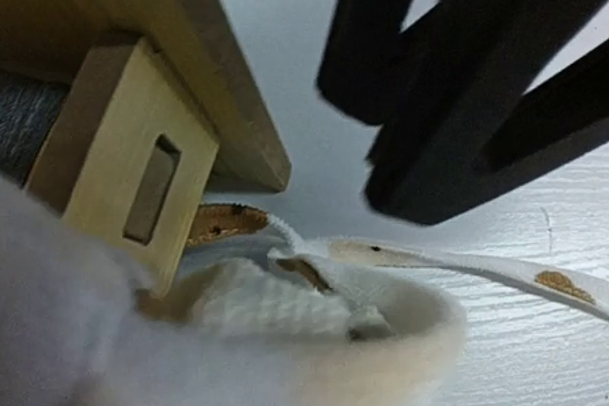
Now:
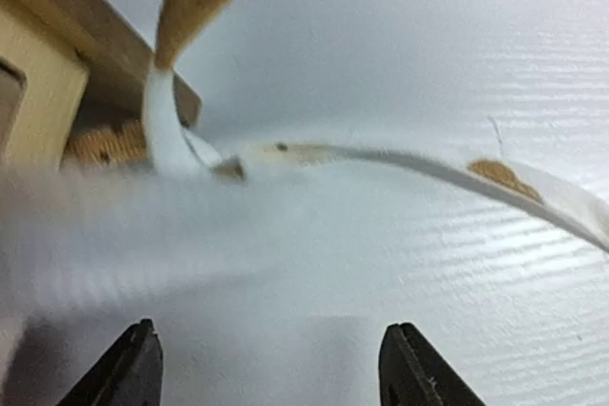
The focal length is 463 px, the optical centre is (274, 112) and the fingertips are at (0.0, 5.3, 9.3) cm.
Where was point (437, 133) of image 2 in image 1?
[500, 230]
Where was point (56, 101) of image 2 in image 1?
[195, 175]
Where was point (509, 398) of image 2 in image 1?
out of view
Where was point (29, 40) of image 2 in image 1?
[186, 119]
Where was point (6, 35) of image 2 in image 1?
[172, 117]
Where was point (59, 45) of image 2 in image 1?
[204, 122]
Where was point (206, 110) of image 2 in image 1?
[295, 174]
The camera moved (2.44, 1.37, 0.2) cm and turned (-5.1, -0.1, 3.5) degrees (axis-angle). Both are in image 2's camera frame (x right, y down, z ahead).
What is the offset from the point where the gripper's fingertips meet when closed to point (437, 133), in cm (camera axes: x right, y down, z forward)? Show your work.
Same point in image 1: (500, 230)
Lens distortion: too large to triangulate
Estimated depth ≈ 13.7 cm
Right of the camera ≈ 5.0 cm
Down from the camera ≈ 0.7 cm
From the fingertips = (right, down, depth) - fingertips = (5.0, 0.7, 13.7) - (0.0, 5.3, 9.3) = (5.0, -4.6, 4.4) cm
Between the fingers? no
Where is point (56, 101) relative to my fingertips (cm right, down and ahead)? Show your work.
Same point in image 1: (195, 175)
Lens distortion: too large to triangulate
Estimated depth ≈ 9.2 cm
Right of the camera ≈ -4.7 cm
Down from the camera ≈ -0.2 cm
From the fingertips = (right, down, depth) - fingertips = (-4.7, -0.2, 9.2) - (0.0, 5.3, 9.3) = (-4.7, -5.5, -0.1) cm
Between the fingers? no
